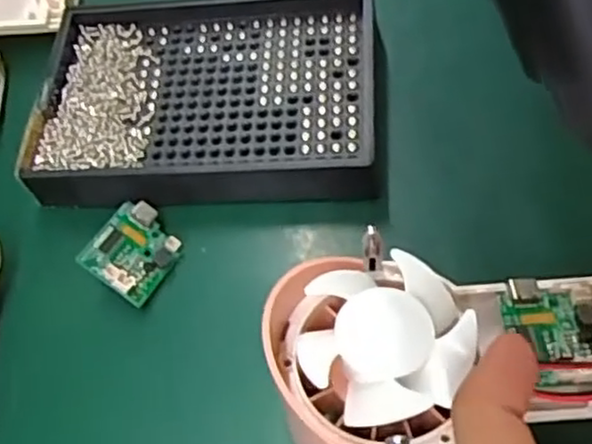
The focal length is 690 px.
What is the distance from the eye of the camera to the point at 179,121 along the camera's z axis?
0.915 feet

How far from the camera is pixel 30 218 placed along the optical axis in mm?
282

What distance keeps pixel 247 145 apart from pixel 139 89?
0.184 ft

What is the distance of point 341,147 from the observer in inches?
10.34

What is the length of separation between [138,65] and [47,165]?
5.8 cm

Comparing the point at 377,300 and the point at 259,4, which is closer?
the point at 377,300

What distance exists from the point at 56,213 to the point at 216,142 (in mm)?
72

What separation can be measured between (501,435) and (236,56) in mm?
194

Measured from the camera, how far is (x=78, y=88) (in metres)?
0.290

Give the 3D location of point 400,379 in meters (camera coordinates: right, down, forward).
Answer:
(0.027, 0.041, 0.182)

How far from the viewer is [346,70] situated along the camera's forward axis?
0.279 m

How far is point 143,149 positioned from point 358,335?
129 millimetres

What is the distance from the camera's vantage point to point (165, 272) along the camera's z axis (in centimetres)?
26.0

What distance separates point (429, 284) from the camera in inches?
7.81

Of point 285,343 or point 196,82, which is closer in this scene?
point 285,343

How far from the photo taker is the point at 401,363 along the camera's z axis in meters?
0.184

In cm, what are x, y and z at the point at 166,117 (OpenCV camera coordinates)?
(-5.3, -4.2, 28.0)

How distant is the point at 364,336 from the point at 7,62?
225 millimetres

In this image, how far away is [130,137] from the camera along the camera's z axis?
27.6 cm

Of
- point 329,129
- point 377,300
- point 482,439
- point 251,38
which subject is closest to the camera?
point 482,439

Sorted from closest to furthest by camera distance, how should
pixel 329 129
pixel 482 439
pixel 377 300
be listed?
pixel 482 439 < pixel 377 300 < pixel 329 129

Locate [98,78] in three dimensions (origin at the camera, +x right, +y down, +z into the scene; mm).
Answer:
(-84, -61, 292)

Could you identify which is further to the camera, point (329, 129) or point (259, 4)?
point (259, 4)
